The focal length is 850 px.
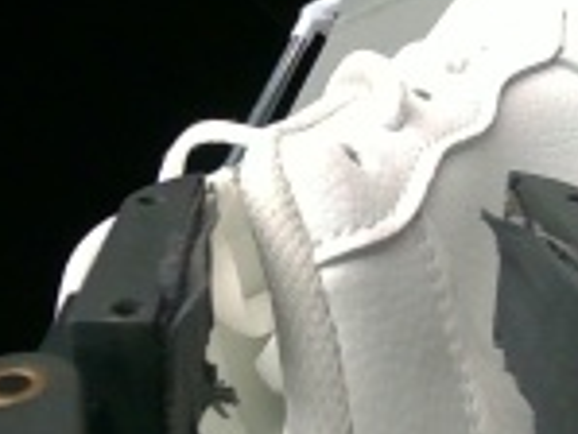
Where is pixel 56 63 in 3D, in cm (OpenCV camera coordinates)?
(-33.5, -22.0, 120.2)

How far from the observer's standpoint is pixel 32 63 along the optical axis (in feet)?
3.881

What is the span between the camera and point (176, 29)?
131.9 centimetres

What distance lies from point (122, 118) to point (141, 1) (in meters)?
0.189

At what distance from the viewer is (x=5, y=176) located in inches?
45.23

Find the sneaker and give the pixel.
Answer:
(436, 311)

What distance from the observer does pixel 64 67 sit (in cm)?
121.0

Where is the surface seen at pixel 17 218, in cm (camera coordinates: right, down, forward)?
(-37.3, 0.2, 115.4)

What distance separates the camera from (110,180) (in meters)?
1.234

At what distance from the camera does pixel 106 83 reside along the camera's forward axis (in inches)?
48.96

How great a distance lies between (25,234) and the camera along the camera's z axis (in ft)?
3.794

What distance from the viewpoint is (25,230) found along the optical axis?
3.796ft
